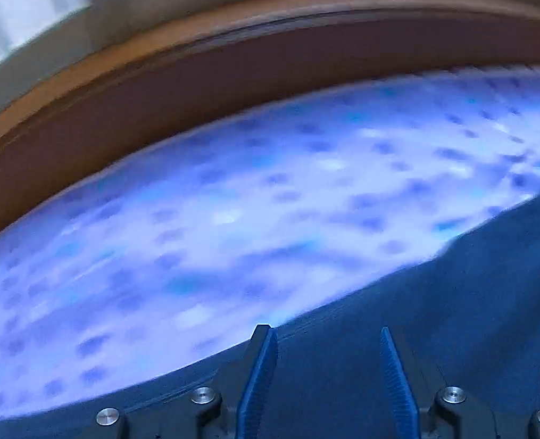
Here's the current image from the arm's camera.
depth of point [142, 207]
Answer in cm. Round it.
Approx. 23 cm.

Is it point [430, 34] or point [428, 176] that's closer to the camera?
Point [428, 176].

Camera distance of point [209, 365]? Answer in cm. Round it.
Approx. 15 cm.

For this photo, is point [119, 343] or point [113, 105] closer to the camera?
Point [119, 343].

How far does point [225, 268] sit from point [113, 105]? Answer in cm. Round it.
Approx. 17 cm.

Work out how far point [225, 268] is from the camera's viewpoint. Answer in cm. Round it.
Approx. 19 cm.

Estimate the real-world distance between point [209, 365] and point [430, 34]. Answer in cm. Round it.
Approx. 32 cm.

